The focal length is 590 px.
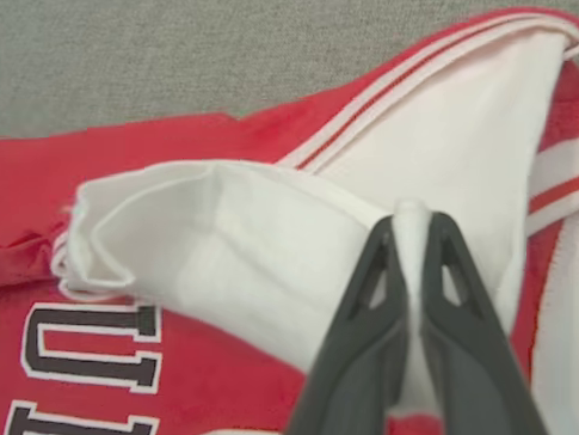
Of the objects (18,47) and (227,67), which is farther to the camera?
(18,47)

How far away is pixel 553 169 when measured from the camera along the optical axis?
140 millimetres

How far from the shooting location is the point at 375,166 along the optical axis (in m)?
0.145

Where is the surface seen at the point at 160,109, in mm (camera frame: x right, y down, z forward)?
(-49, -42, 237)

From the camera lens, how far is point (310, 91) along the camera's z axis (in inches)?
8.05

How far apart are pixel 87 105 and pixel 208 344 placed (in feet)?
0.420

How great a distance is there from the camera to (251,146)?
18.2cm

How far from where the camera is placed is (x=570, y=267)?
5.61 inches

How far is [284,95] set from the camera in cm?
20.9

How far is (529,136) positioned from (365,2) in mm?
108

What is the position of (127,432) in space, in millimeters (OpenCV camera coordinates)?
(-48, 64, 189)

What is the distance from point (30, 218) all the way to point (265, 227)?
0.352ft

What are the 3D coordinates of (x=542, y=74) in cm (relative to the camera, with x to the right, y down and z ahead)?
(5.8, -3.3, 12.7)

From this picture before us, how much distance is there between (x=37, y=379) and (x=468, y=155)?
0.164 metres

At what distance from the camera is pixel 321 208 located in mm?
129

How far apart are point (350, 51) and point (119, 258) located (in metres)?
0.106

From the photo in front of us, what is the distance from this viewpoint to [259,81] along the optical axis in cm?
21.8

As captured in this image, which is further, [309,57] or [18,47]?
[18,47]

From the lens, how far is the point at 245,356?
0.177 meters

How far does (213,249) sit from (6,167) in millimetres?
117
